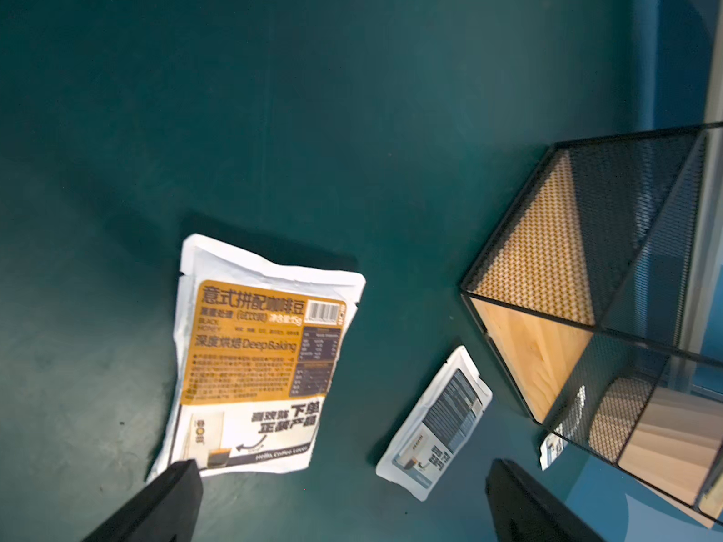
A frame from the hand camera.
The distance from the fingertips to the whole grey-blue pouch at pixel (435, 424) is 19.8 cm.
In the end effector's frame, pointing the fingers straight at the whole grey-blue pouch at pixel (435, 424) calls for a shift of 7.9 cm right and 13.2 cm down.
